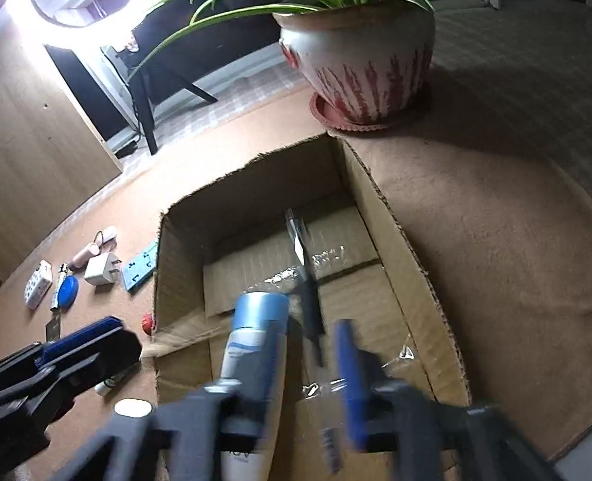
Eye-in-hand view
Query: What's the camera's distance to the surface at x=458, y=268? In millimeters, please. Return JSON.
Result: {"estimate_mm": 203}
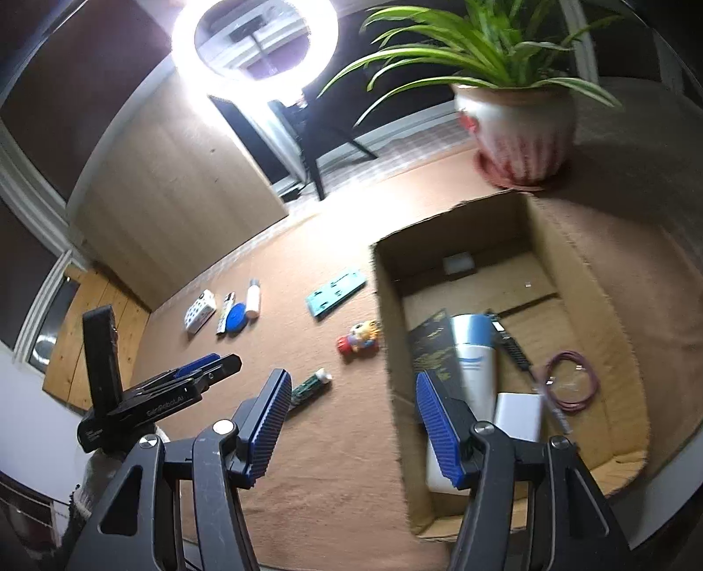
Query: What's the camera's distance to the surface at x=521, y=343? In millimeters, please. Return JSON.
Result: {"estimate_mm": 203}
